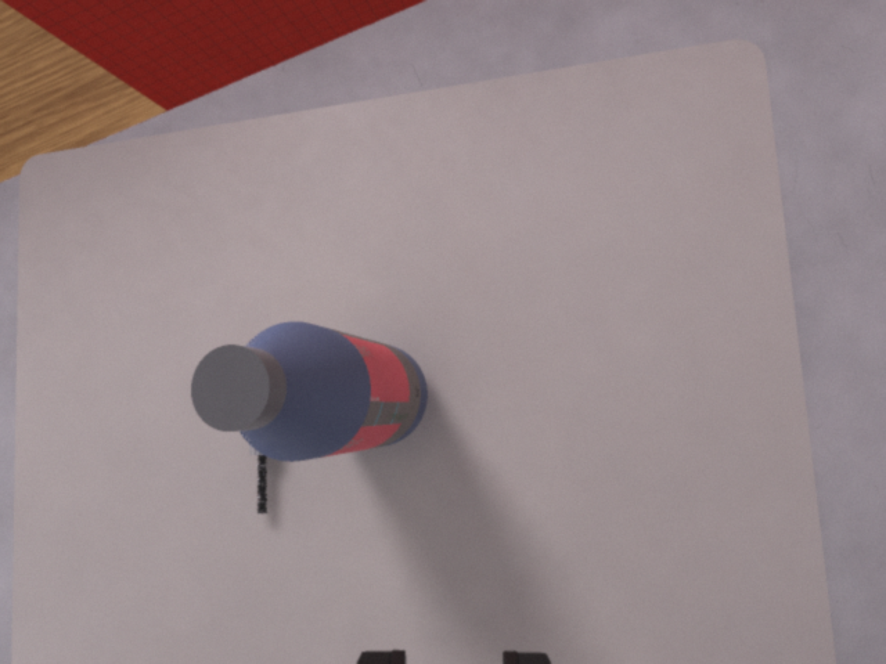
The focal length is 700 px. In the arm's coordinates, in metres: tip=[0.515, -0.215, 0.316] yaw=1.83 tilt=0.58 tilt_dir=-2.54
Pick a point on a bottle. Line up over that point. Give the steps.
Bottle: pixel (310, 392)
Spot straight below the gripper: (564, 482)
Gap right in the picture ≈ -0.085 m
Gap up in the picture ≈ 0.044 m
Picture right, in the arm's axes = (cos(yaw), sin(yaw)) = (cos(1.83), sin(1.83)) = (-0.256, 0.967)
Picture up, in the arm's axes = (-sin(yaw), cos(yaw)) = (-0.967, -0.256)
Move = gap right × picture right + gap up × picture up = -0.085 × (-0.256, 0.967) + 0.044 × (-0.967, -0.256) = (-0.021, -0.093) m
Goal = tip + move = (0.515, -0.215) + (-0.021, -0.093) = (0.494, -0.308) m
Distance to move = √((-0.021)² + (-0.093)²) = 0.095 m
Lined up before moving (within 0.02 m)? 0.095 ≥ 0.02, so no
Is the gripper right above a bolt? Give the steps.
Bolt: pixel (260, 482)
Spot straight below the gripper: (564, 482)
Gap right in the picture ≈ -0.170 m
Gap up in the picture ≈ -0.004 m
Picture right, in the arm's axes = (cos(yaw), sin(yaw)) = (cos(1.83), sin(1.83)) = (-0.256, 0.967)
Picture up, in the arm's axes = (-sin(yaw), cos(yaw)) = (-0.967, -0.256)
Move = gap right × picture right + gap up × picture up = -0.170 × (-0.256, 0.967) + (-0.004) × (-0.967, -0.256) = (0.047, -0.163) m
Goal = tip + move = (0.515, -0.215) + (0.047, -0.163) = (0.562, -0.378) m
Distance to move = √(0.047² + (-0.163)²) = 0.170 m
Lined up (within 0.02 m)? 0.170 ≥ 0.02, so no
